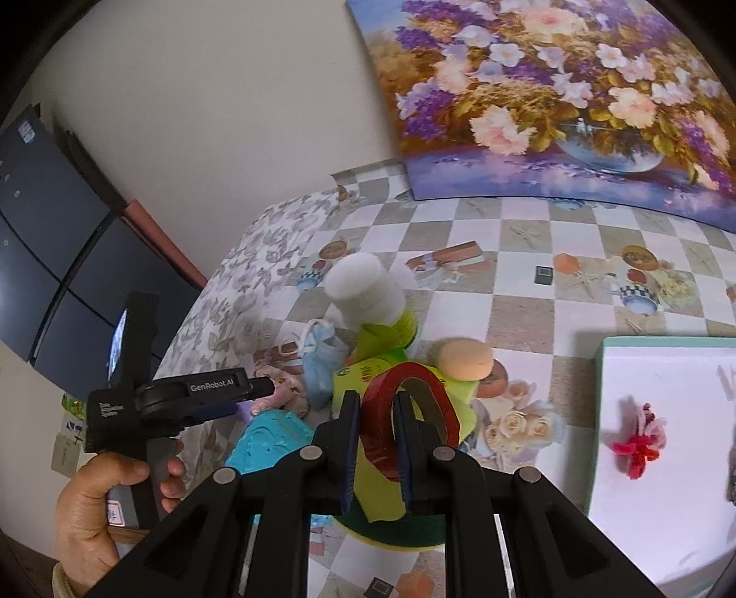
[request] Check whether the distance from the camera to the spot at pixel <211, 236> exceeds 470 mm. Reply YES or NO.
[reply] YES
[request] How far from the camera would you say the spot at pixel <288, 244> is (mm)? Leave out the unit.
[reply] 508
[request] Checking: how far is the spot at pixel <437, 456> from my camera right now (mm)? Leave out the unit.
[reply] 76
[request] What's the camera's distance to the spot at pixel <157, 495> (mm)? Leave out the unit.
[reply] 120
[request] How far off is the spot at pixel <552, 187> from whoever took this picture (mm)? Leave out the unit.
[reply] 292
